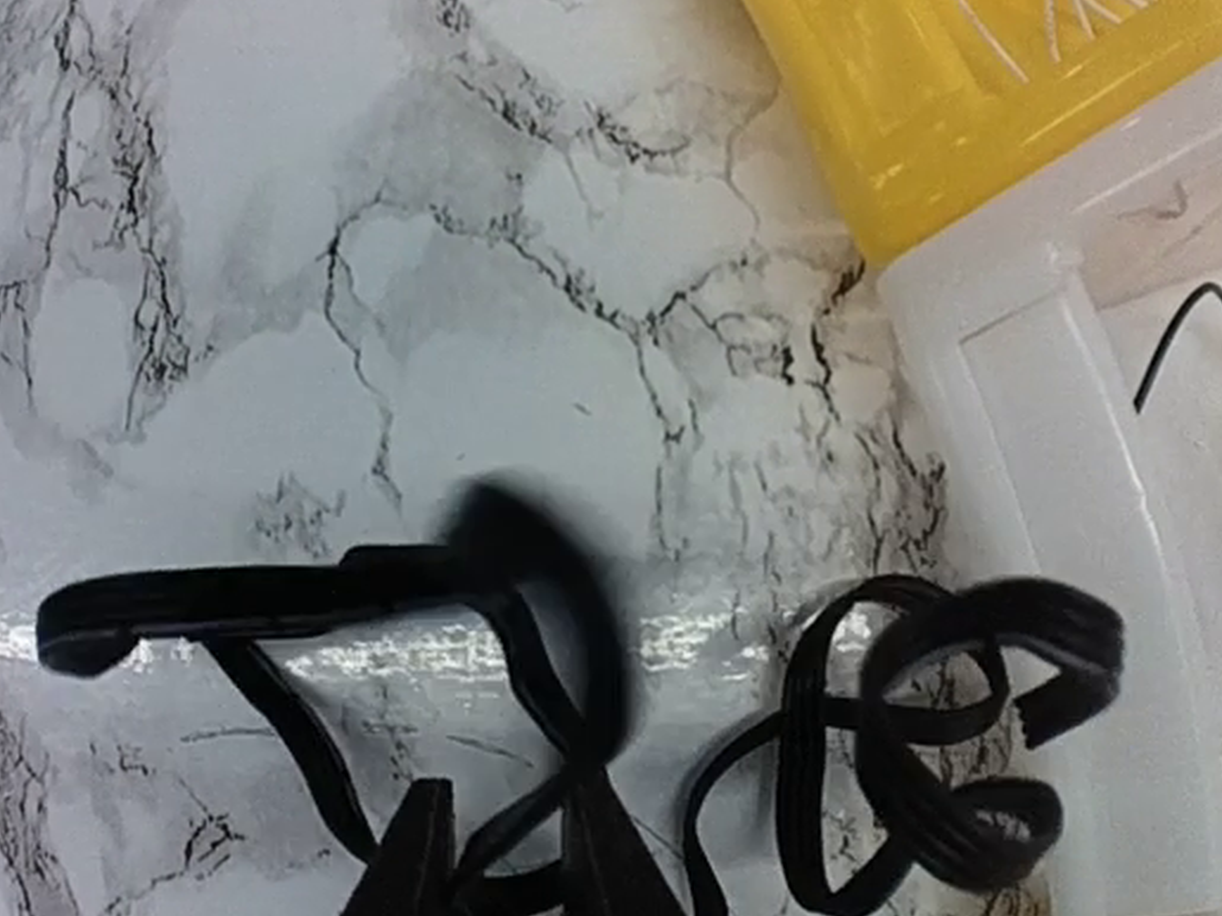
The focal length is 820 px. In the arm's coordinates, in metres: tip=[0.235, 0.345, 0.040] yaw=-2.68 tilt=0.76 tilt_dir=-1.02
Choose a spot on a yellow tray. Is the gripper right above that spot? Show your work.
Yellow tray: at (879, 98)
Where the gripper would land: (525, 776)
Error right in the image ≈ 0.058 m
Error up in the image ≈ 0.096 m
Image right, in the arm's axes = (cos(yaw), sin(yaw)) = (cos(-2.68), sin(-2.68)) = (-0.895, -0.445)
Image up, in the arm's axes = (-sin(yaw), cos(yaw)) = (0.445, -0.895)
Move = error right · image right + error up · image up = 0.058 · (-0.895, -0.445) + 0.096 · (0.445, -0.895) = (-0.009, -0.112) m
New position = tip + move = (0.235, 0.345) + (-0.009, -0.112) = (0.226, 0.233) m
Distance to move = √((-0.009)² + (-0.112)²) = 0.112 m
Lined up (within 0.02 m)? 0.112 ≥ 0.02, so no
